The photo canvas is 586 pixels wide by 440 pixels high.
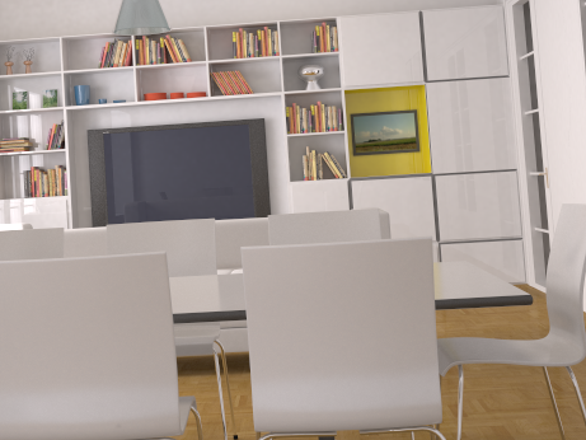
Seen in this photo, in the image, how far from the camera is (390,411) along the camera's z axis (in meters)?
2.90

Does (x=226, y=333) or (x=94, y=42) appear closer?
(x=226, y=333)

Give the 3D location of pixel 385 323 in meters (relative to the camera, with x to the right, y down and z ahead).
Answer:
(0.23, 0.25, 2.88)

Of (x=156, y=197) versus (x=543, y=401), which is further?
(x=156, y=197)

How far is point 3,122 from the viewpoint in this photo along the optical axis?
34.3 ft

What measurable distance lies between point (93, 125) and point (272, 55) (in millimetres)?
1815

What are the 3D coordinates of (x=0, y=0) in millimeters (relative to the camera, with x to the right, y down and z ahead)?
(-2799, -2089, 10489)

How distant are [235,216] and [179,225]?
18.1 feet

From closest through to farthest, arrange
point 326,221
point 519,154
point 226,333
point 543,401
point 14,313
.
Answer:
point 14,313 < point 326,221 < point 543,401 < point 226,333 < point 519,154

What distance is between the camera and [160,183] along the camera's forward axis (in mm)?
10392

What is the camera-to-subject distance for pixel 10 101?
10444 millimetres

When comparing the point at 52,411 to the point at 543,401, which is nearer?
the point at 52,411

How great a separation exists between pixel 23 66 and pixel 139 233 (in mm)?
6036

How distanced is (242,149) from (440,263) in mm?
6132

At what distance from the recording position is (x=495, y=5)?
10107 mm

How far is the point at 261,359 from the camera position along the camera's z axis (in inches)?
115

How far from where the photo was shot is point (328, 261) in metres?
2.81

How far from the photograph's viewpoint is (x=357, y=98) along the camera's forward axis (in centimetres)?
1043

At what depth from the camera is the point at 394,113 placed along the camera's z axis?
34.2 feet

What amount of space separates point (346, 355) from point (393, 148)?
765cm

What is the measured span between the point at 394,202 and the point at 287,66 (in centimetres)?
159

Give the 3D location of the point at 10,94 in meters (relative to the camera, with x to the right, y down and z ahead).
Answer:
(-2.66, -1.17, 10.44)

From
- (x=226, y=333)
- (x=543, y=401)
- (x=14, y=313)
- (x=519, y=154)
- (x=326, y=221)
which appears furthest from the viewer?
(x=519, y=154)
